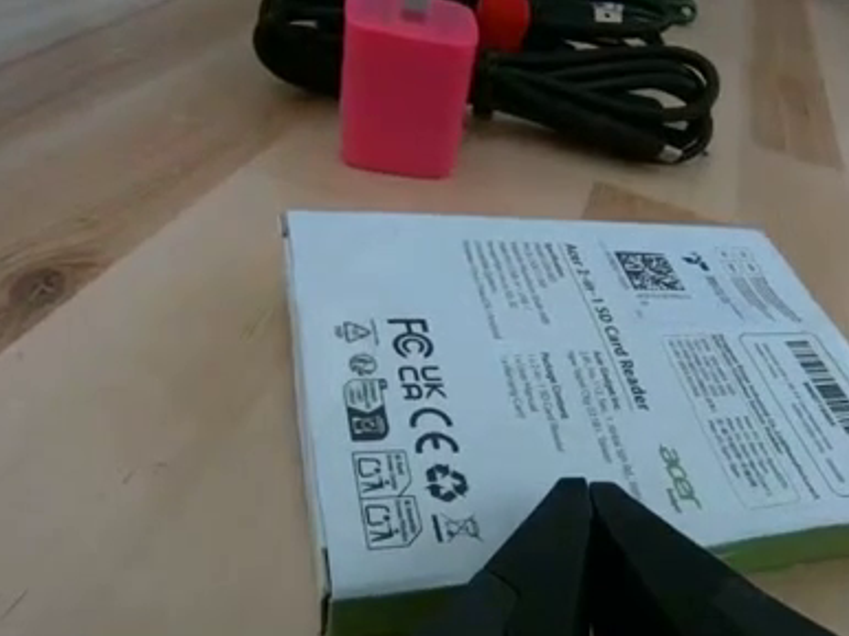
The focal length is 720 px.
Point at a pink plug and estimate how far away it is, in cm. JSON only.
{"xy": [410, 31], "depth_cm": 19.8}
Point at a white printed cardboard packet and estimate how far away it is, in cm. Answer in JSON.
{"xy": [531, 353], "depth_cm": 15.0}
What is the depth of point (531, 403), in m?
0.139
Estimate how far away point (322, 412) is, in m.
0.124
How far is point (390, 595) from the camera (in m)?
0.104
